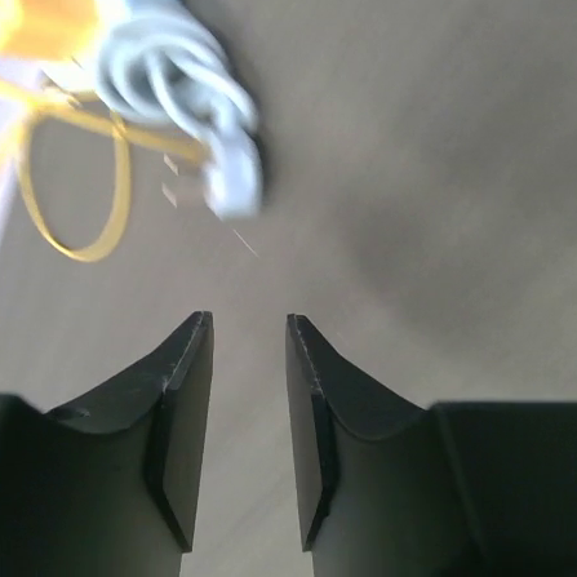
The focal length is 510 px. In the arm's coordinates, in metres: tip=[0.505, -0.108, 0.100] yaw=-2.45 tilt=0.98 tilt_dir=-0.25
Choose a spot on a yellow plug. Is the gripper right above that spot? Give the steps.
Yellow plug: at (29, 14)
Where the gripper would land: (378, 291)
Gap right in the picture ≈ -0.133 m
Gap up in the picture ≈ 0.118 m
Picture right, in the arm's axes = (cos(yaw), sin(yaw)) = (cos(-2.45), sin(-2.45)) = (-0.770, -0.638)
Picture up, in the arm's axes = (-sin(yaw), cos(yaw)) = (0.638, -0.770)
Move = gap right × picture right + gap up × picture up = -0.133 × (-0.770, -0.638) + 0.118 × (0.638, -0.770) = (0.178, -0.006) m
New position = tip + move = (0.505, -0.108) + (0.178, -0.006) = (0.683, -0.114) m
Distance to move = √(0.178² + (-0.006)²) = 0.178 m
Lined up (within 0.02 m)? 0.178 ≥ 0.02, so no
